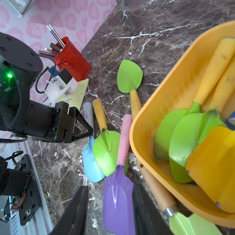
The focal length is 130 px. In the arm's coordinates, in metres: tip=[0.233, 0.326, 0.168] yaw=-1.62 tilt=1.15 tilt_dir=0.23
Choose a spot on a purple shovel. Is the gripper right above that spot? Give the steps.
Purple shovel: at (118, 203)
Spot straight below the gripper: (160, 205)
Gap right in the image ≈ -0.064 m
Gap up in the image ≈ 0.004 m
Image right, in the arm's axes = (cos(yaw), sin(yaw)) = (cos(-1.62), sin(-1.62)) = (-0.049, -0.999)
Image up, in the arm's axes = (-sin(yaw), cos(yaw)) = (0.999, -0.049)
Move = gap right * image right + gap up * image up = -0.064 * (-0.049, -0.999) + 0.004 * (0.999, -0.049) = (0.007, 0.064) m
Target = tip + move = (0.233, 0.326) + (0.007, 0.064) = (0.240, 0.390) m
Distance to move = sqrt(0.007^2 + 0.064^2) = 0.064 m
Lined up (within 0.02 m)? 0.064 >= 0.02, so no
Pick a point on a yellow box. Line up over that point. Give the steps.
Yellow box: at (171, 85)
Spot straight below the gripper: (160, 205)
Gap right in the image ≈ 0.067 m
Gap up in the image ≈ 0.159 m
Image right, in the arm's axes = (cos(yaw), sin(yaw)) = (cos(-1.62), sin(-1.62)) = (-0.049, -0.999)
Image up, in the arm's axes = (-sin(yaw), cos(yaw)) = (0.999, -0.049)
Move = gap right * image right + gap up * image up = 0.067 * (-0.049, -0.999) + 0.159 * (0.999, -0.049) = (0.156, -0.075) m
Target = tip + move = (0.233, 0.326) + (0.156, -0.075) = (0.389, 0.251) m
Distance to move = sqrt(0.156^2 + (-0.075)^2) = 0.173 m
Lined up before moving (within 0.02 m)? 0.173 >= 0.02, so no
